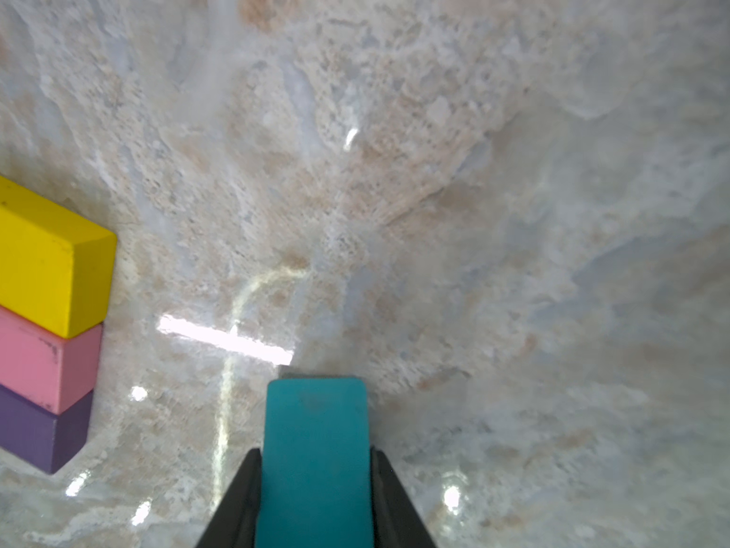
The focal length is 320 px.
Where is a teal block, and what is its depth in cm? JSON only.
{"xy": [316, 480], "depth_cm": 8.2}
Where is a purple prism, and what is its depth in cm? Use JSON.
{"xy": [38, 435], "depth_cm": 11.0}
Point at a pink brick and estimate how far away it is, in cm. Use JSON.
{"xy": [44, 366], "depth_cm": 9.9}
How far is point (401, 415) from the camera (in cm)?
9.7
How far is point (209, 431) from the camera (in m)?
0.115
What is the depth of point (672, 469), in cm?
8.5
